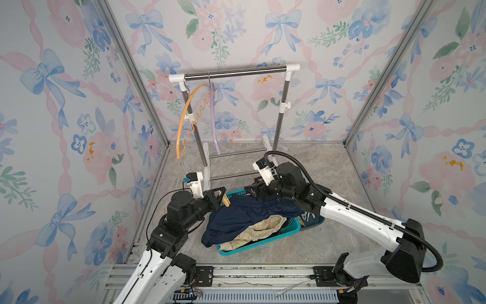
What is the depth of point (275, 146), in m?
1.02
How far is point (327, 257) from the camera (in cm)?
80.8
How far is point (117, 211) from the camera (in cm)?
79.8
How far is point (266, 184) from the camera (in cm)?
64.4
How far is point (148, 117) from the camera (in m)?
1.07
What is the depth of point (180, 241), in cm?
50.6
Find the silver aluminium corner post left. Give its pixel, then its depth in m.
(146, 97), 0.989 m
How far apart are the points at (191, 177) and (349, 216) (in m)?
0.47
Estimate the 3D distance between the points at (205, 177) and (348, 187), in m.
0.78
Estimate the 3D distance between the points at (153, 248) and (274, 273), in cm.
51.0
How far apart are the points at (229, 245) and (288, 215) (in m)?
0.27
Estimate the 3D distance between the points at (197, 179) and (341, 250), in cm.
69.3
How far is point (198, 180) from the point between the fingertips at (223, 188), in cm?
11.2
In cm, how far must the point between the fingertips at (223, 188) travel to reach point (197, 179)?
11.4
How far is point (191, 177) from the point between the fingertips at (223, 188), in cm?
13.6
